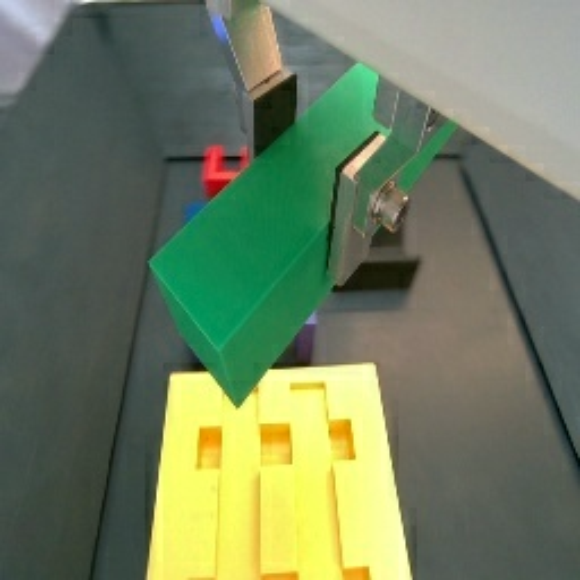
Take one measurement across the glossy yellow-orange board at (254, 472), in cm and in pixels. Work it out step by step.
Actual size ≈ 22.6 cm
Endpoints: (159, 472), (390, 472)
Size in pixels = 390 − 159 = 231 px
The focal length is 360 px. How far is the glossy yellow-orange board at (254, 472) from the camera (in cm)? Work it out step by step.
Distance = focal length × actual size / size in pixels = 360 × 22.6 / 231 = 35.2 cm
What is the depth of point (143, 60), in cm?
61.6
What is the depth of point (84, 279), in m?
0.436
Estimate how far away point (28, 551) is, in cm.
31.2
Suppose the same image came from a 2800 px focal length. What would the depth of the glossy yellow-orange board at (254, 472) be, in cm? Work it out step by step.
Distance = focal length × actual size / size in pixels = 2800 × 22.6 / 231 = 273.9 cm
